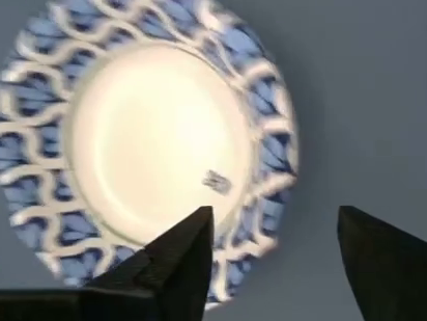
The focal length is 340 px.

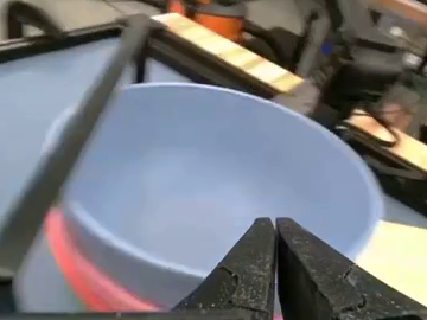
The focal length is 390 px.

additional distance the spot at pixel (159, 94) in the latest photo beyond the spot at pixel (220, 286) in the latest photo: 6 inches.
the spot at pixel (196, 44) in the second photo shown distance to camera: 26 inches.
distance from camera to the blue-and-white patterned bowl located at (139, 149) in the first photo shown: 8 inches.
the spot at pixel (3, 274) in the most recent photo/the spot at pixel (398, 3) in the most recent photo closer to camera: The spot at pixel (3, 274) in the most recent photo.
